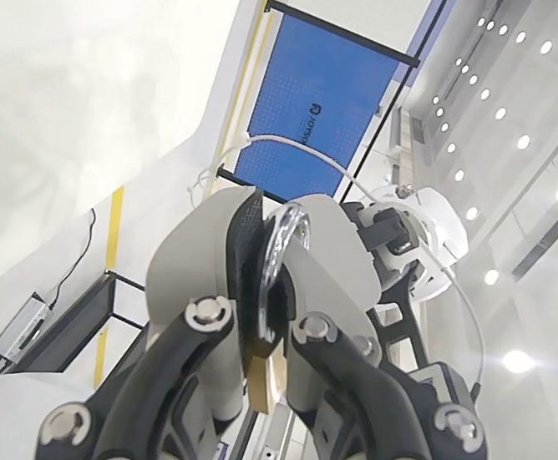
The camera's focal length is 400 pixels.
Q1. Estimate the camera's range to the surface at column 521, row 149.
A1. The distance between the lens and the surface at column 521, row 149 is 9.12 meters.

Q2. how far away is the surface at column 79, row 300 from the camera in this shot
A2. Relative to the camera, the surface at column 79, row 300 sits at a depth of 2.17 meters.

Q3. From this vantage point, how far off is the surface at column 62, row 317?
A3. The range from the camera to the surface at column 62, row 317 is 2.03 meters.

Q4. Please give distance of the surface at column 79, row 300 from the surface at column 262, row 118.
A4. The direct distance between the surface at column 79, row 300 and the surface at column 262, row 118 works out to 2.04 meters.

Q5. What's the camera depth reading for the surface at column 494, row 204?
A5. The camera sees the surface at column 494, row 204 at a depth of 9.35 meters.

